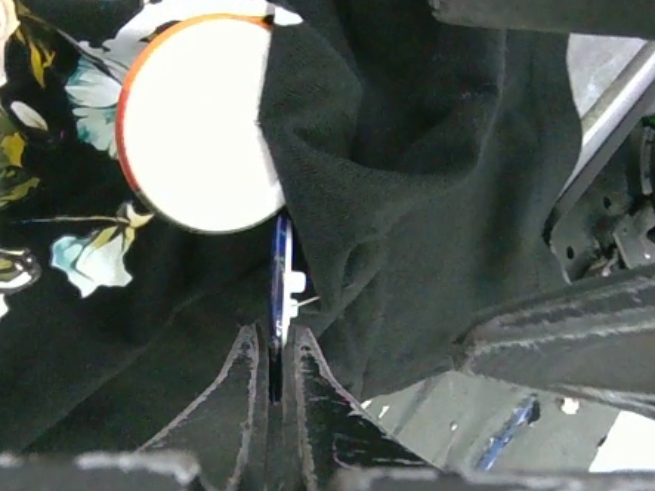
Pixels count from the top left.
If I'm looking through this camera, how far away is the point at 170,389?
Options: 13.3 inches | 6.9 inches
6.9 inches
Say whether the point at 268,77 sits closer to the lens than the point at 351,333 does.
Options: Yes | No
Yes
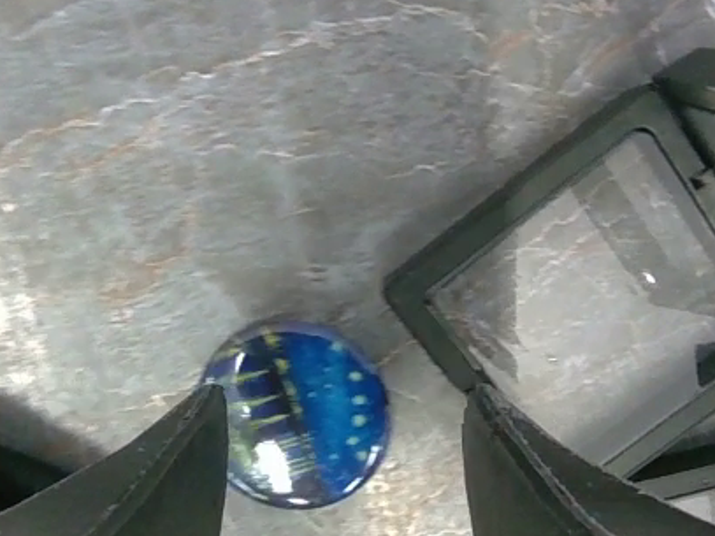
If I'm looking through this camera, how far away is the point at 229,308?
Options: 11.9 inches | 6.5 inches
6.5 inches
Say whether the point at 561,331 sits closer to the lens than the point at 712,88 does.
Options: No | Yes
No
